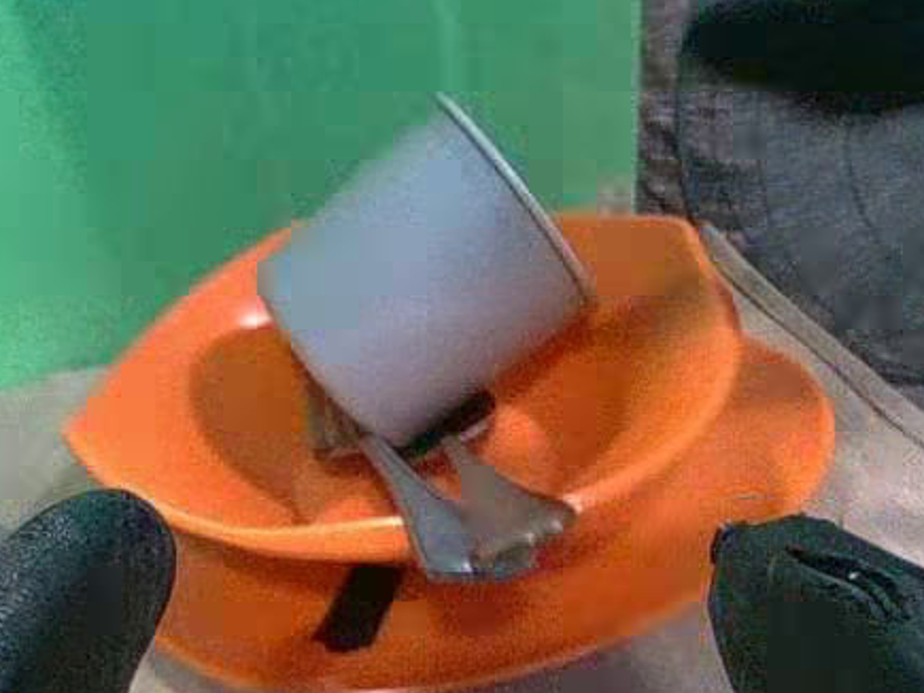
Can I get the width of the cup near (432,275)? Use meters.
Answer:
0.077 m
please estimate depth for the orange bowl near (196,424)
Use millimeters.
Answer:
267 mm
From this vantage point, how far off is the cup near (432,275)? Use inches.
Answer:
9.4 in
